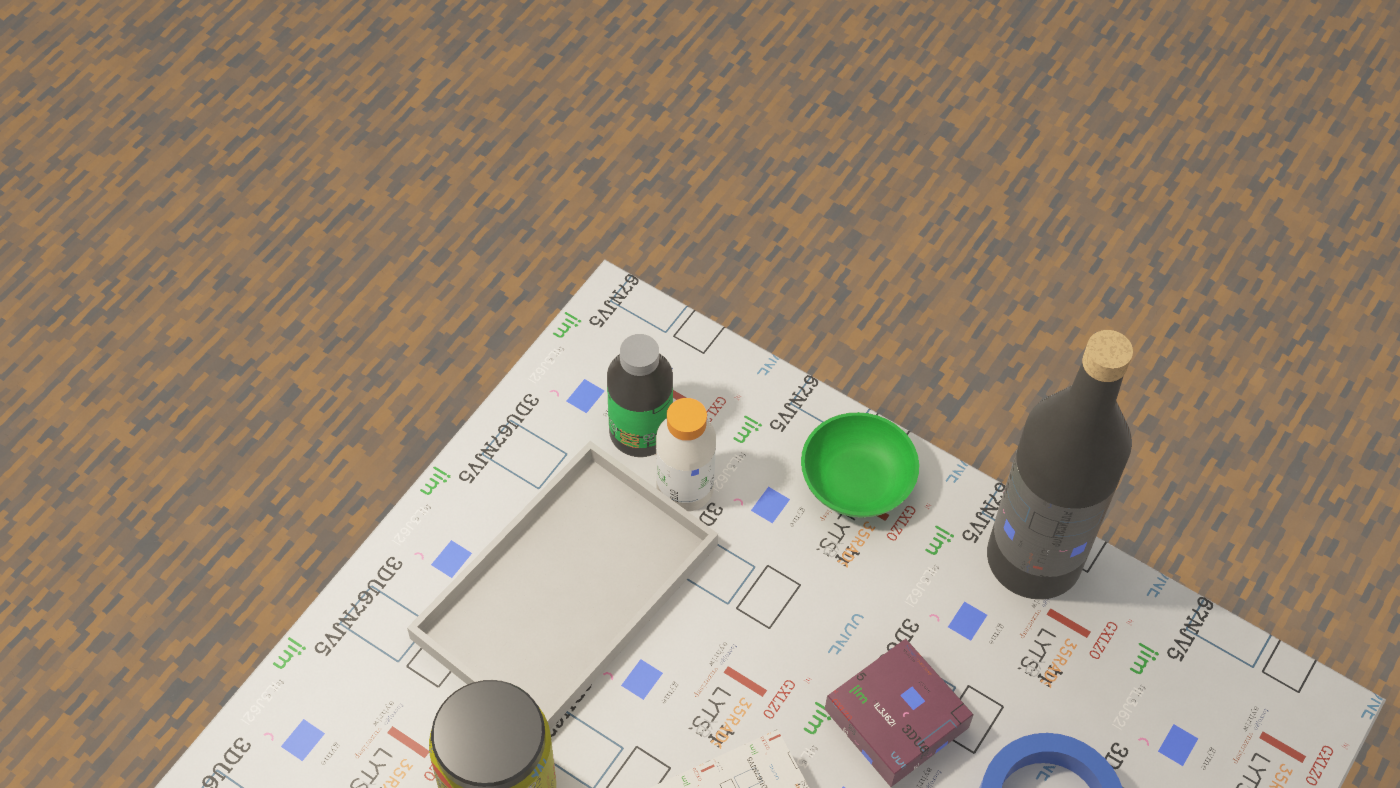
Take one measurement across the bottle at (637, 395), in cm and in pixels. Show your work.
Physical size ≈ 5.0 cm
Edge pixels: (607, 395), (672, 395)
Size in pixels = 672 - 607 = 65 px
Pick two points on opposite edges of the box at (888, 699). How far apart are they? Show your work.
Physical size ≈ 8.1 cm
Edge pixels: (863, 670), (934, 753)
Size in pixels = √((934 - 863)² + (753 - 670)²) = 109 px
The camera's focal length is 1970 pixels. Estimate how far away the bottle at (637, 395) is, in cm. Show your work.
Depth = focal length · physical size / size in pixels = 1970 · 5.0 / 65 = 151.5 cm
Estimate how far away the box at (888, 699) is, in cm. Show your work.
Depth = focal length · physical size / size in pixels = 1970 · 8.1 / 109 = 146.4 cm
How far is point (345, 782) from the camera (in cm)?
144.1
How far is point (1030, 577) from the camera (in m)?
1.500
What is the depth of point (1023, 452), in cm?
139.5
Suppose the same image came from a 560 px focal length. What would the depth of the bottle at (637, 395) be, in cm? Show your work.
Depth = focal length · physical size / size in pixels = 560 · 5.0 / 65 = 43.1 cm
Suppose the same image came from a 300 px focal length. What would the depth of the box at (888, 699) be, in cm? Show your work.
Depth = focal length · physical size / size in pixels = 300 · 8.1 / 109 = 22.3 cm
